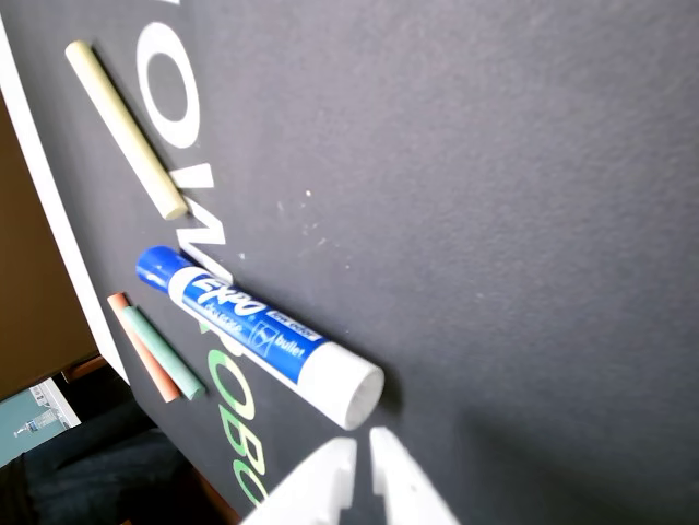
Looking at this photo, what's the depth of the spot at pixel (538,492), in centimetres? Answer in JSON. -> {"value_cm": 8.8}
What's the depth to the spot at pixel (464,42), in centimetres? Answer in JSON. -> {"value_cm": 6.3}
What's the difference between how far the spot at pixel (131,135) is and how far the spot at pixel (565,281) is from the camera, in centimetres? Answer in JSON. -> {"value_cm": 8.1}
